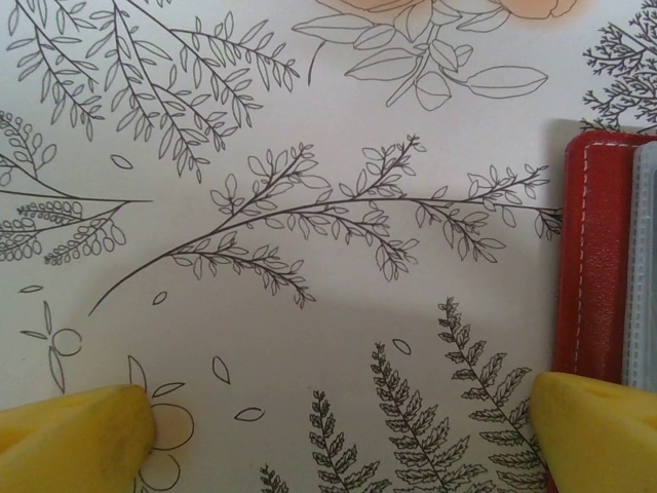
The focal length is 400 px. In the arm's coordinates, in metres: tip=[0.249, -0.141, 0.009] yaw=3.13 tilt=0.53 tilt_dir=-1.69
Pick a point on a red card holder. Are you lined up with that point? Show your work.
Red card holder: pixel (598, 156)
Where the gripper would land: (339, 393)
Gap right in the picture ≈ 0.061 m
Gap up in the picture ≈ 0.055 m
Picture right, in the arm's axes = (cos(yaw), sin(yaw)) = (cos(3.13), sin(3.13)) = (-1.000, 0.012)
Picture up, in the arm's axes = (-sin(yaw), cos(yaw)) = (-0.012, -1.000)
Move = gap right * picture right + gap up * picture up = 0.061 * (-1.000, 0.012) + 0.055 * (-0.012, -1.000) = (-0.062, -0.054) m
Target = tip + move = (0.249, -0.141) + (-0.062, -0.054) = (0.187, -0.195) m
Distance to move = sqrt((-0.062)^2 + (-0.054)^2) = 0.082 m
Lined up (within 0.02 m)? 0.082 >= 0.02, so no
